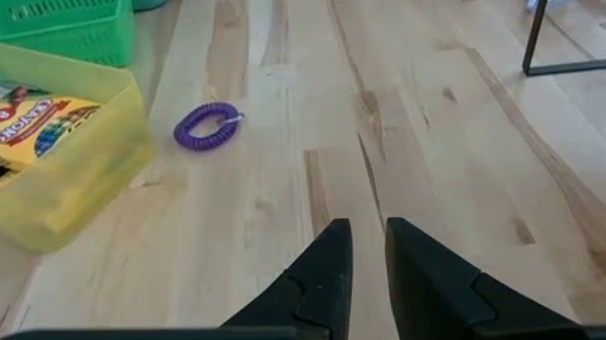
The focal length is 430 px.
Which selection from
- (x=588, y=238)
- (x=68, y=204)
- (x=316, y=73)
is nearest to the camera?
(x=588, y=238)

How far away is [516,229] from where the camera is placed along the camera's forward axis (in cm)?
25.2

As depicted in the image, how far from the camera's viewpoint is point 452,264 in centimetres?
7.7

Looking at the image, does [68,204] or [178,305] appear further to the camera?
[68,204]

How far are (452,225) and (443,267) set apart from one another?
0.198m

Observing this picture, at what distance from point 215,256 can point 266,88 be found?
180 millimetres

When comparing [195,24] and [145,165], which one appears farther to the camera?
[195,24]

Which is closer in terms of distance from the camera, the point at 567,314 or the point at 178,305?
the point at 567,314

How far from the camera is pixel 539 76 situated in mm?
354

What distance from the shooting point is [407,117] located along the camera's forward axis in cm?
33.9

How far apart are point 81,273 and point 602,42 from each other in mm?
470

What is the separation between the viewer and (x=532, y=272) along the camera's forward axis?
231mm

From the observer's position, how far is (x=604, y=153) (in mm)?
284

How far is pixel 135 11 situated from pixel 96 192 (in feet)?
1.086

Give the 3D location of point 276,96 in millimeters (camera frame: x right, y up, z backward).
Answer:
(-23, 66, -384)

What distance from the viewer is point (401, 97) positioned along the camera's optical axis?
1.176 feet

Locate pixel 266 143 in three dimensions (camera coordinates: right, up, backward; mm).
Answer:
(-28, 21, -340)

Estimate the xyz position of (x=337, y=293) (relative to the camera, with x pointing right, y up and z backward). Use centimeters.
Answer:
(0.5, -2.0, -6.7)

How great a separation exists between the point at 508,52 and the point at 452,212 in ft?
0.675

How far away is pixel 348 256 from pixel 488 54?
36.8 cm

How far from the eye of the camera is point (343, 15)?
1.570 ft

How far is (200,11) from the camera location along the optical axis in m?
0.531

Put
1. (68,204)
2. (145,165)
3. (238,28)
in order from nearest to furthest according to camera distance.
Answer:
(68,204)
(145,165)
(238,28)
